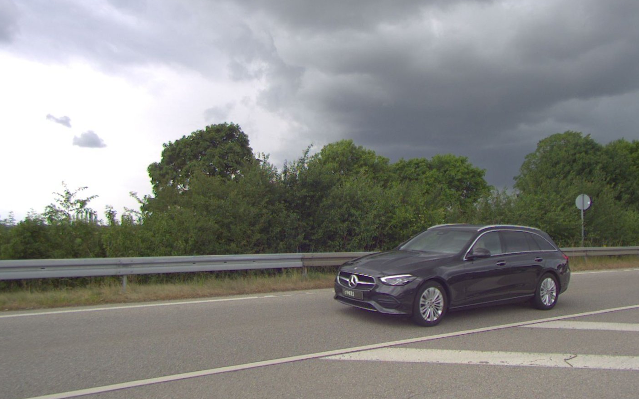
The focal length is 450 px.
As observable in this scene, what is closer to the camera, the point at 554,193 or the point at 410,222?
the point at 410,222

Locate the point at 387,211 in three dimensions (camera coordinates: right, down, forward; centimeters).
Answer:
(215, 38, 1416)

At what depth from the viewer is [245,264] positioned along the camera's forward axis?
31.6 ft

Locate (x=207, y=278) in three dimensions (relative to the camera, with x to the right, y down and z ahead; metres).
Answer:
(-2.41, 1.63, 9.51)

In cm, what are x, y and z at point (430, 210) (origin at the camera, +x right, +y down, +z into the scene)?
(357, 35, 1448)

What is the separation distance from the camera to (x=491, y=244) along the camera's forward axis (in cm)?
919

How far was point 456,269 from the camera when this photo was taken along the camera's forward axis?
22.5 feet

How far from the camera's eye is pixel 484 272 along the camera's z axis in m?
7.31

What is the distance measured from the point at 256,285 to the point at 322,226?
3.72m

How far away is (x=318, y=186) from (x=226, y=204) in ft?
9.04

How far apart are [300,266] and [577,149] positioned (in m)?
42.0

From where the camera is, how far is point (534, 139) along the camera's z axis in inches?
2342

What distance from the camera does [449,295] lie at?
692 centimetres

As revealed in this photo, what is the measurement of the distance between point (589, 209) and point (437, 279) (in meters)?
16.0

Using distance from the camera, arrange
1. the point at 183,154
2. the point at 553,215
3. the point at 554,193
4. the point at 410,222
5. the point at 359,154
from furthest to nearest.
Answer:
the point at 359,154 → the point at 183,154 → the point at 554,193 → the point at 553,215 → the point at 410,222

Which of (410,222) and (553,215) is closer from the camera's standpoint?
(410,222)

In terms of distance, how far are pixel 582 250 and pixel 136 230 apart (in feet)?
51.0

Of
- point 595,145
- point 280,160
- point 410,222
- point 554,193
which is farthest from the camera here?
point 595,145

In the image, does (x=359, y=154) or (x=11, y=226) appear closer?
(x=11, y=226)

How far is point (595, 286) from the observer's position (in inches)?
415

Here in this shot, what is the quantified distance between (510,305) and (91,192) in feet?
31.6

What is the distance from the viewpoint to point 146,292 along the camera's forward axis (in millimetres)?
8152

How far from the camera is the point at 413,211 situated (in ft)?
49.1
